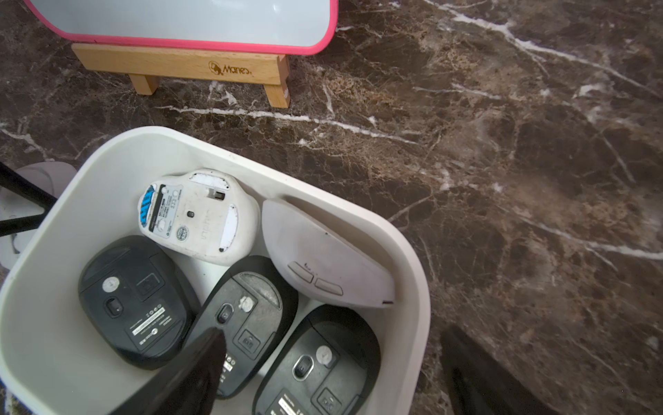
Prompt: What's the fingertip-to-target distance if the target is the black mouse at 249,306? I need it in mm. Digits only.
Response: 87

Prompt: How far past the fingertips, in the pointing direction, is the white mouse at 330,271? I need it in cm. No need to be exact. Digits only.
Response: 4

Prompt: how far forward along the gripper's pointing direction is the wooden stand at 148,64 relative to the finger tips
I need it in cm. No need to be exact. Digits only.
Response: 17

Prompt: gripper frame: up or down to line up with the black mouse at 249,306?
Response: down

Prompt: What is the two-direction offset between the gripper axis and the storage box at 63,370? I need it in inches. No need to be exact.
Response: left: 6, then down: 2

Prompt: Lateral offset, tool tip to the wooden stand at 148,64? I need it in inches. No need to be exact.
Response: left: 6

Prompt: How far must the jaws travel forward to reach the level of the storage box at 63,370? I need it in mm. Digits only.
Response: 15

